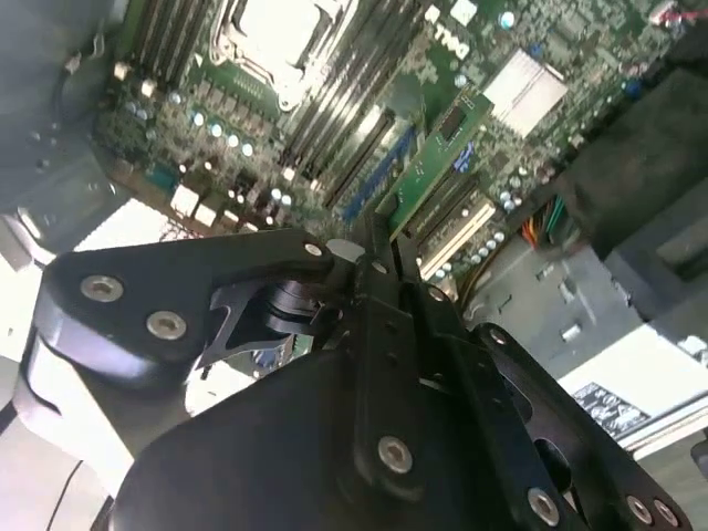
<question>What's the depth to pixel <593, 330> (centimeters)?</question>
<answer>24.5 centimeters</answer>
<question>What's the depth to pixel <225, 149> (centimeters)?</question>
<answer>34.3 centimeters</answer>
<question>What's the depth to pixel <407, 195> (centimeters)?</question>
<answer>16.2 centimeters</answer>
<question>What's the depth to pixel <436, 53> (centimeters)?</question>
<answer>28.9 centimeters</answer>
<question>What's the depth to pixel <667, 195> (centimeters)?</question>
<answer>21.6 centimeters</answer>
